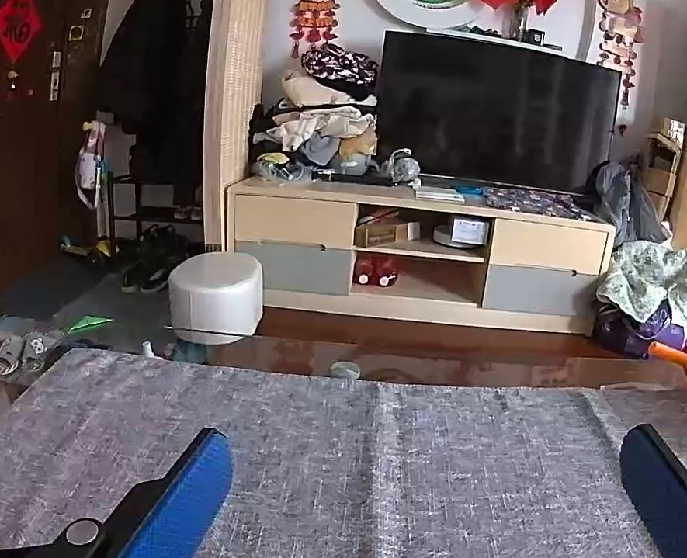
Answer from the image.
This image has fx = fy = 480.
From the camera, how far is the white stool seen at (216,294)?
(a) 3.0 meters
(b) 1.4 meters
b
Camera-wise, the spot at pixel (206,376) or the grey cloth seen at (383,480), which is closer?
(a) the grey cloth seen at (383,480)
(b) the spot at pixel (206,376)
a
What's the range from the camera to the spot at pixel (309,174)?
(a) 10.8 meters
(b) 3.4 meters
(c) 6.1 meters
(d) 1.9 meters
d
